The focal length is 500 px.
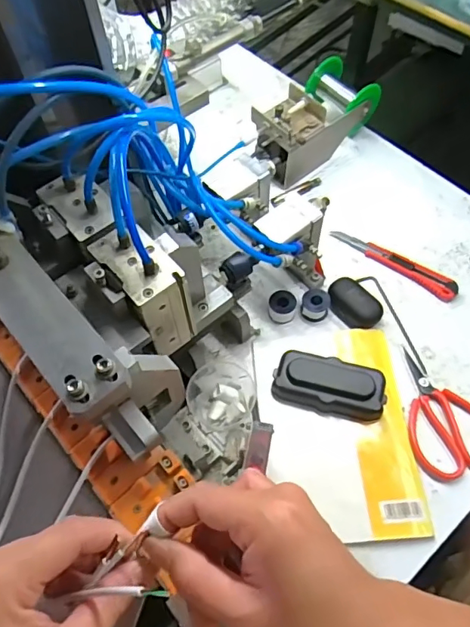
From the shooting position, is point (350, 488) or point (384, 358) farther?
point (384, 358)

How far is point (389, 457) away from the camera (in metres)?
0.467

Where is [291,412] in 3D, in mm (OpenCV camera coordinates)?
(55, 97, 490)

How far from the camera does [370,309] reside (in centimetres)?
53.0

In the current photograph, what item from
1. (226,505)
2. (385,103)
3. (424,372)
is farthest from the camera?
(385,103)

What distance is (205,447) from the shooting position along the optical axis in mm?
463

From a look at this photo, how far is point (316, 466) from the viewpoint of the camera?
47.0cm

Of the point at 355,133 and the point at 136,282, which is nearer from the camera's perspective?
the point at 136,282

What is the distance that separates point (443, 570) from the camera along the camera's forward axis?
570 millimetres

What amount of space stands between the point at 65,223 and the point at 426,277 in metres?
0.391

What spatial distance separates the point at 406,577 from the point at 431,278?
1.005 feet

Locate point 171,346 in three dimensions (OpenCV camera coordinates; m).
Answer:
(-0.054, 0.028, 0.420)

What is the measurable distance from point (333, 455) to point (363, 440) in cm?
3.2

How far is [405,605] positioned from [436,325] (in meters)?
0.344

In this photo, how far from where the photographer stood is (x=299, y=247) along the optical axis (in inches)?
18.84

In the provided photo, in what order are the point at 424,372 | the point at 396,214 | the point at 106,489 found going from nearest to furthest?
the point at 106,489
the point at 424,372
the point at 396,214

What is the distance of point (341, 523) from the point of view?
448mm

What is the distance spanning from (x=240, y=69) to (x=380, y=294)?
17.00 inches

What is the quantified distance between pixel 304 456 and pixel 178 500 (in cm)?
24.0

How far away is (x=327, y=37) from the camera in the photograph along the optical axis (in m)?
1.690

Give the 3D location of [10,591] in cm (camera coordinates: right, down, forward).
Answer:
(-9.6, 11.8, 21.2)

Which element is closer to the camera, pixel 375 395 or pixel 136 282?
pixel 136 282

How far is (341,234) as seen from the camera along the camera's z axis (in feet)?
1.976
